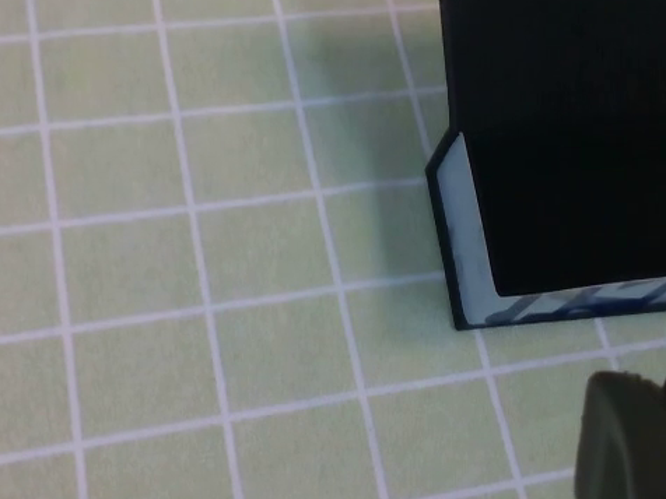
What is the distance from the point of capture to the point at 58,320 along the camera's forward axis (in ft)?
0.971

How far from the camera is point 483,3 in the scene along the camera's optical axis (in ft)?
1.005

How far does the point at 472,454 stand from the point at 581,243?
8.3 cm

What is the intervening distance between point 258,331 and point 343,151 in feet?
0.273

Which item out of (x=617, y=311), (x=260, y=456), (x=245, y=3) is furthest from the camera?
(x=245, y=3)

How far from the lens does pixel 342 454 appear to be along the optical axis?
29.2 centimetres

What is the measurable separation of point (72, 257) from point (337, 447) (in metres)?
0.117

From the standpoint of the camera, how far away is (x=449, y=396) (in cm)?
30.5

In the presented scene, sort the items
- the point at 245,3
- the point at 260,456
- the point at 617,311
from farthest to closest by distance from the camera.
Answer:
the point at 245,3, the point at 617,311, the point at 260,456

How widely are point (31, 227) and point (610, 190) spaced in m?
0.207

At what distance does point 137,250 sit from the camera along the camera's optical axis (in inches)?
12.19

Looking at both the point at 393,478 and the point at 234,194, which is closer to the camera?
the point at 393,478

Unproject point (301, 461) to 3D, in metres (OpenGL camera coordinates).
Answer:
(-0.011, -0.073, -0.289)

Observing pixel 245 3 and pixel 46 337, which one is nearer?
pixel 46 337

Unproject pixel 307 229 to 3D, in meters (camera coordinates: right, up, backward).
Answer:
(-0.010, 0.008, -0.323)

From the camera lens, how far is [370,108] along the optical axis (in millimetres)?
348

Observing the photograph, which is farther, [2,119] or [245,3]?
[245,3]

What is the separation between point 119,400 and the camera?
0.946 feet

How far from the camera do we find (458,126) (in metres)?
0.303

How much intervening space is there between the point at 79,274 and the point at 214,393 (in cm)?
6.5

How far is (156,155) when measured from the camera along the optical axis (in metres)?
0.325

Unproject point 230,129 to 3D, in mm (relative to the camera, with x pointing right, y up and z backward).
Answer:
(-41, 48, -334)

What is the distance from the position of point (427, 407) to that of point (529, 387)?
40 millimetres
